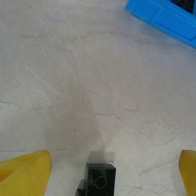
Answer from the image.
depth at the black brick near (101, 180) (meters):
0.18
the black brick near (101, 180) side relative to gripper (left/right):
left
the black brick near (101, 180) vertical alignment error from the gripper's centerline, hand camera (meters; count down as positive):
+0.09
